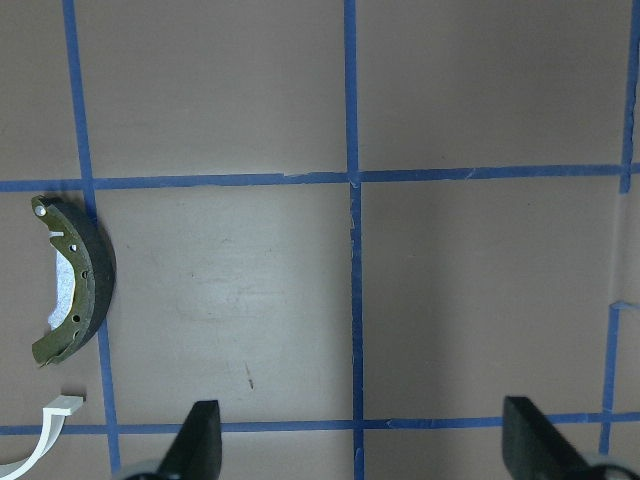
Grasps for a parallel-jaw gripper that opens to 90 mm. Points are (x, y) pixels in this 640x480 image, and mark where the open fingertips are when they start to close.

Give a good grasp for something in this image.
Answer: [[49, 281], [122, 288]]

